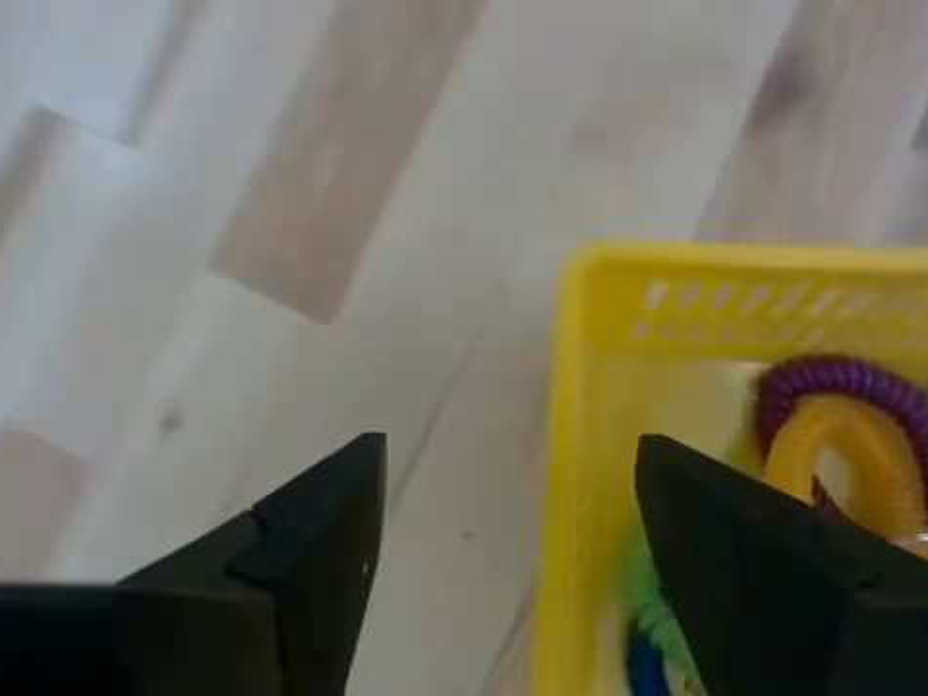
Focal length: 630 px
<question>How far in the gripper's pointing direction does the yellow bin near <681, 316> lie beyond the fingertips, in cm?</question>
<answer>Still 5.1 centimeters.</answer>
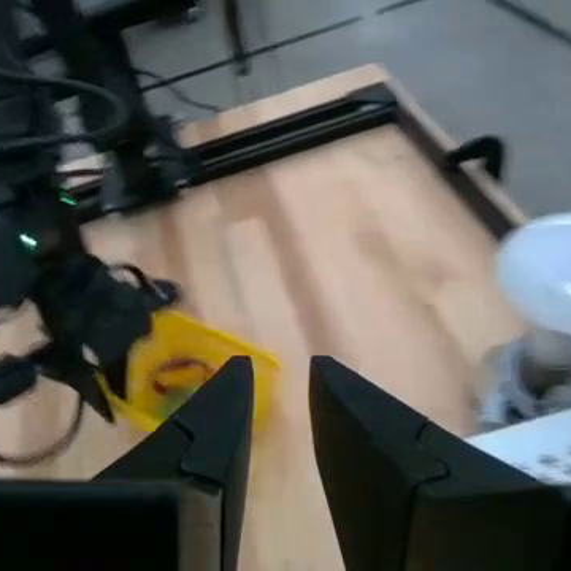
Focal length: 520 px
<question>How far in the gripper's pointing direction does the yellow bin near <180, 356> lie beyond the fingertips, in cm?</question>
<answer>Still 34.5 centimeters.</answer>
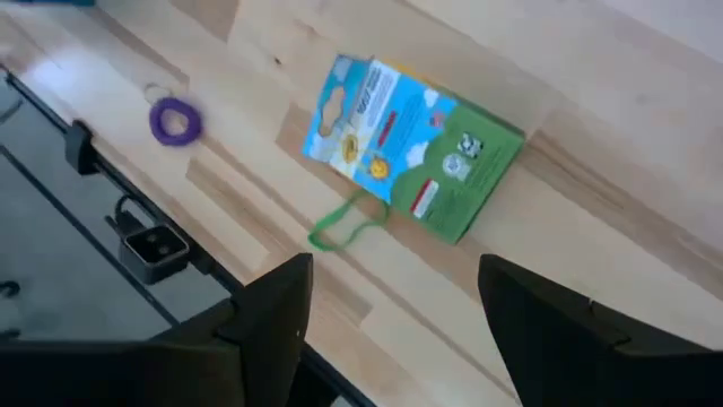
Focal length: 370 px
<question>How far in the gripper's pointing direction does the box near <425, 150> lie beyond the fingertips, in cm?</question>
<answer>Still 10.9 centimeters.</answer>
